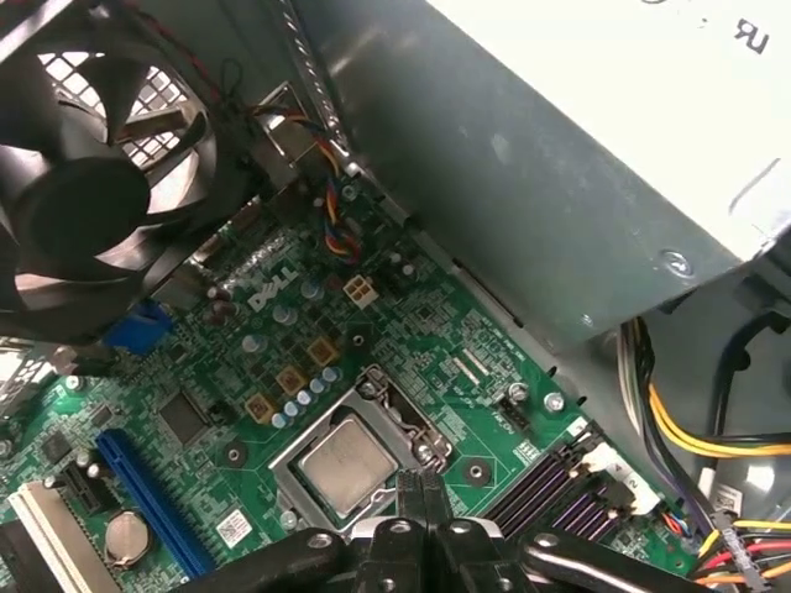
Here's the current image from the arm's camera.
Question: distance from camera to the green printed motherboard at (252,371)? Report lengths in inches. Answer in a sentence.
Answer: The green printed motherboard at (252,371) has a depth from the camera of 8.7in.

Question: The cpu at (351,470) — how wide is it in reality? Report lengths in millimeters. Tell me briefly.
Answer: For the cpu at (351,470), the width is 34mm.

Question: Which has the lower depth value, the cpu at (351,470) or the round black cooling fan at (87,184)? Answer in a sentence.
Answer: Comparing how far the cpu at (351,470) and the round black cooling fan at (87,184) are from the camera, the nearer is the round black cooling fan.

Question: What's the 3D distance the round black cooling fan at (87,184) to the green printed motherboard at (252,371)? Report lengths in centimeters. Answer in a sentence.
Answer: Measured point to point, the round black cooling fan at (87,184) and the green printed motherboard at (252,371) are 11.1cm apart.

